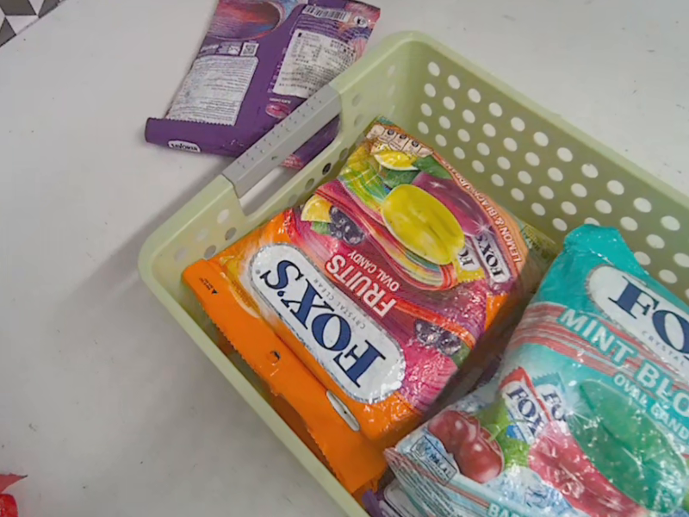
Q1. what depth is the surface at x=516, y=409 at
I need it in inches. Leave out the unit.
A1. 10.1

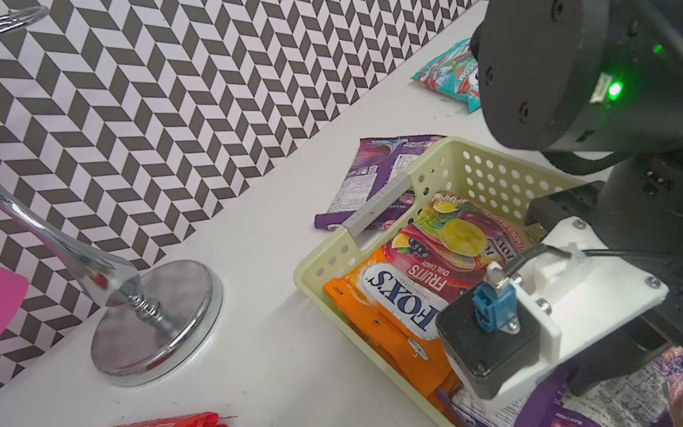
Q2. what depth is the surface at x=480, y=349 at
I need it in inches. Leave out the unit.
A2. 6.0

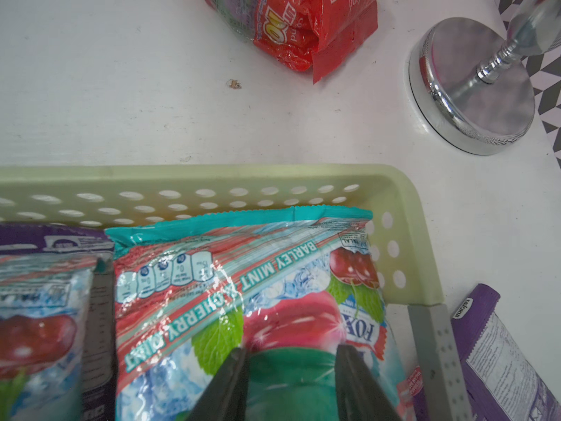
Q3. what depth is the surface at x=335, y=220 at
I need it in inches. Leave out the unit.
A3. 5.3

